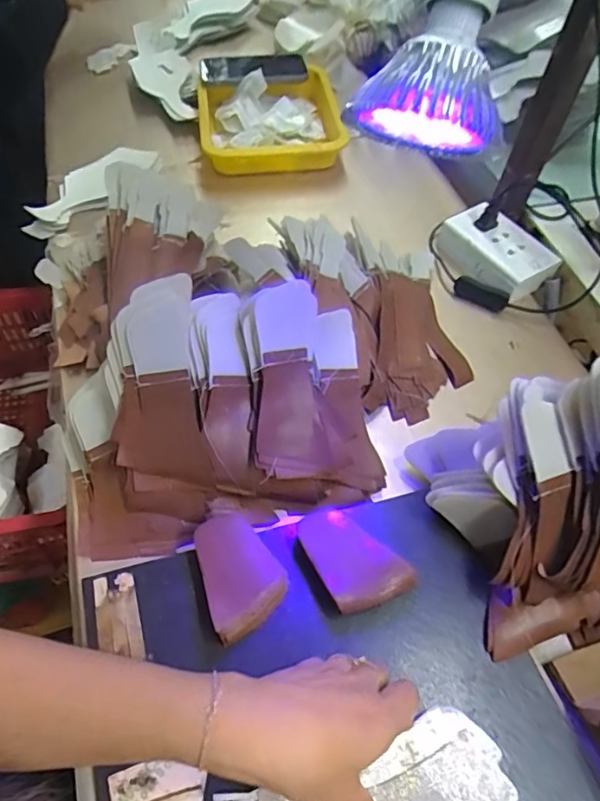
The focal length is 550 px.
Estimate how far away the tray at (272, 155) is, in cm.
79.8
